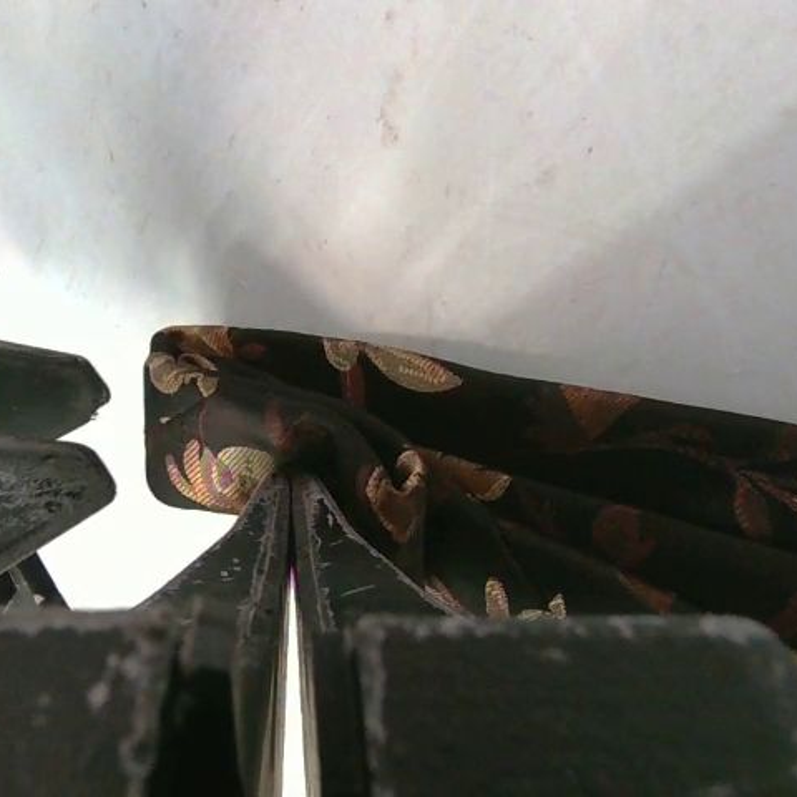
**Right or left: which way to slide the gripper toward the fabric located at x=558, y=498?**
Right, I think.

